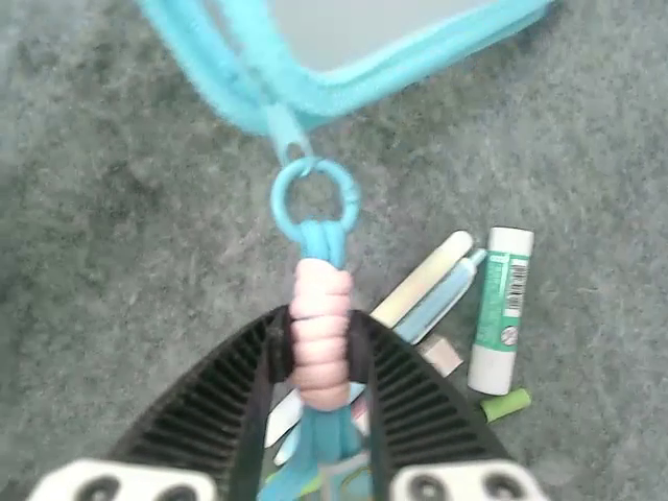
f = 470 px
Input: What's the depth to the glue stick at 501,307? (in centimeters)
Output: About 23.4 cm.
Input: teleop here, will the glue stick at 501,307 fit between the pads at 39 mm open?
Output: Yes
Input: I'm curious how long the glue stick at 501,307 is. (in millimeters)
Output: Around 83 mm, longest side.
